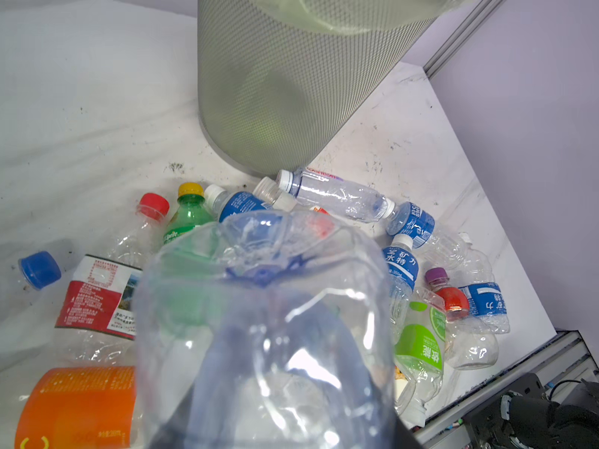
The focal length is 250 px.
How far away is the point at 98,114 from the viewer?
13.04 inches

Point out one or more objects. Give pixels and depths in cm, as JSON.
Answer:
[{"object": "orange-labelled bottle", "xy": [76, 408], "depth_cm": 19.1}]

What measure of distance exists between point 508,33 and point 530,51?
7.0 centimetres

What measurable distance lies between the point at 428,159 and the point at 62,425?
700 mm

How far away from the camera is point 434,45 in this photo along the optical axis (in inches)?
28.70

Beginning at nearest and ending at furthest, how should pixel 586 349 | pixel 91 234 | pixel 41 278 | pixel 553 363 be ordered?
pixel 41 278
pixel 91 234
pixel 553 363
pixel 586 349

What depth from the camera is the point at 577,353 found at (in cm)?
56.6

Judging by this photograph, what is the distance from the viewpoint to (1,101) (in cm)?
28.9

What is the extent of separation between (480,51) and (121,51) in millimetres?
834

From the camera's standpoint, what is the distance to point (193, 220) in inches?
10.99

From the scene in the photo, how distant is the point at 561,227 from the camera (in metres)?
0.593

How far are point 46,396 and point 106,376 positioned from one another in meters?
0.038

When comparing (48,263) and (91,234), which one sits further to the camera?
(91,234)

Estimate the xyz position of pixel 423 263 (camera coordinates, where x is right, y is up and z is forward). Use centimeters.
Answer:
(22.7, -6.8, 48.0)

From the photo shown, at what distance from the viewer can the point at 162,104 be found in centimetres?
37.6

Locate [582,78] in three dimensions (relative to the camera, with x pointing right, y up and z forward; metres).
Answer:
(0.571, 0.276, 0.540)

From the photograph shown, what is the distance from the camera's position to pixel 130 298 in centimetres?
24.3
